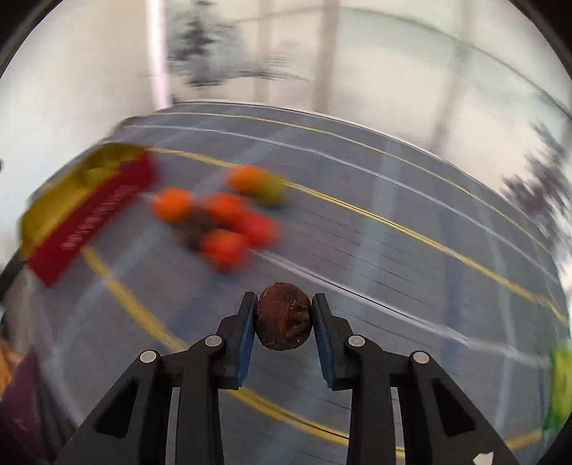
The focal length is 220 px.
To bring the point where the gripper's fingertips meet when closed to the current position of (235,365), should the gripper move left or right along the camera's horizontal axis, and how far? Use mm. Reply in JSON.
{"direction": "left", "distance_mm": 18}

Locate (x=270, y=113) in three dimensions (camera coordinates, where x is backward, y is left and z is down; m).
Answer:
(-0.482, 0.036, -0.326)

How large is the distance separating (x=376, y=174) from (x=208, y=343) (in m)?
0.322

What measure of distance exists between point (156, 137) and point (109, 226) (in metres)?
0.286

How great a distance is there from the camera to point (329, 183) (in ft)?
0.909

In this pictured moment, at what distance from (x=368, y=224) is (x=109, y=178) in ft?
0.997

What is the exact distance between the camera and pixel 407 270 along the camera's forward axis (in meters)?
0.190

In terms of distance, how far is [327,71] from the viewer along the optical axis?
2.178 ft

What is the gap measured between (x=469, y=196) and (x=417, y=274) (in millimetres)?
290

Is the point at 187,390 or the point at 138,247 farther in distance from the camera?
the point at 138,247

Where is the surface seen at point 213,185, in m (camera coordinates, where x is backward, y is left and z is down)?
(-0.260, 0.089, -0.073)

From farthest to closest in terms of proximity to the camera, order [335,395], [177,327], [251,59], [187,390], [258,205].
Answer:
[251,59]
[258,205]
[177,327]
[335,395]
[187,390]

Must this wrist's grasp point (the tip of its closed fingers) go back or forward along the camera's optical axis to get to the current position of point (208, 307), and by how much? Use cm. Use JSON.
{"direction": "forward", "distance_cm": 2.8}

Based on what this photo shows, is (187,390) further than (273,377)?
No

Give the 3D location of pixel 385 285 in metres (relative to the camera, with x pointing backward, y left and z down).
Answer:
(-0.179, -0.090, 0.037)

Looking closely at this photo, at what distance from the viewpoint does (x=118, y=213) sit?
218mm

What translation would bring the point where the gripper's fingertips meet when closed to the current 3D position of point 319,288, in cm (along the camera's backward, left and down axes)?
(-4.6, -2.7, -0.1)

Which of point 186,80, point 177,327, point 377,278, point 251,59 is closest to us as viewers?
point 177,327

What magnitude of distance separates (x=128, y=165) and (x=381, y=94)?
83.3 cm

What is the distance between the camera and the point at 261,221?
18.9cm

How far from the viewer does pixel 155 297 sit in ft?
0.517

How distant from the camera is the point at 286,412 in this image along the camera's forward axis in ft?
0.364

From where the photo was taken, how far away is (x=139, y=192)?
24.1 centimetres

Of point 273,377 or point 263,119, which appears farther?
point 263,119

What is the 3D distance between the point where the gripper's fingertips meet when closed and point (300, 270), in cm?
5.9

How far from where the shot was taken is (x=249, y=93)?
1077 millimetres

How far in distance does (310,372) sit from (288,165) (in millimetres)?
262
